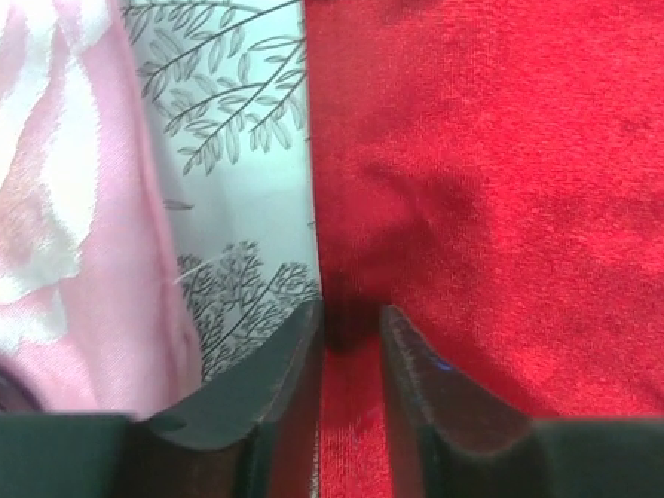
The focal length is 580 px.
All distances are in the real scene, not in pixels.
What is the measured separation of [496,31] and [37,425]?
12.3 cm

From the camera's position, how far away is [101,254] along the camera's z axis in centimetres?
13.0

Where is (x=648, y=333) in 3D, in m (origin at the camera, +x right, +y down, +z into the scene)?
(0.084, 0.022, 0.150)

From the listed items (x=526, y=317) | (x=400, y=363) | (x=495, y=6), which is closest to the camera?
(x=400, y=363)

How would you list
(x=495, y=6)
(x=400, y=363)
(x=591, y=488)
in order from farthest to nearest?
(x=495, y=6)
(x=400, y=363)
(x=591, y=488)

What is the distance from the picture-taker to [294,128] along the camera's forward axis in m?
0.14

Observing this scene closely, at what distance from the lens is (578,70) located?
0.13 metres

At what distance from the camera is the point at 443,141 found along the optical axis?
13.6 centimetres

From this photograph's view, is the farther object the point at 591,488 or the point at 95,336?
the point at 95,336

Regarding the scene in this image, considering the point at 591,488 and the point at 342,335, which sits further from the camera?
the point at 342,335

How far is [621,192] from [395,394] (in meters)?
0.09

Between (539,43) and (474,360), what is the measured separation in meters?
0.08

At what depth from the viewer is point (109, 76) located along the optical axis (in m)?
0.12

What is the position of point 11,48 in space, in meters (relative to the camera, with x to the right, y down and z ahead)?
(-0.066, -0.042, 0.122)

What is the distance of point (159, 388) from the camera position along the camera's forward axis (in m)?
0.14

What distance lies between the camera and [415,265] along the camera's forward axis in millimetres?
146

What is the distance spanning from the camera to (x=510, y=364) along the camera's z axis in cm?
15.3

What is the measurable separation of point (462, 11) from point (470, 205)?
4.4 cm

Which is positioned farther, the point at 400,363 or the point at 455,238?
the point at 455,238

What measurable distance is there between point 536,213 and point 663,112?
0.04m

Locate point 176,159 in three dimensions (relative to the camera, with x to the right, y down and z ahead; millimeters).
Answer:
(-37, -21, 139)

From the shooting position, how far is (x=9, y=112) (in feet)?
0.42
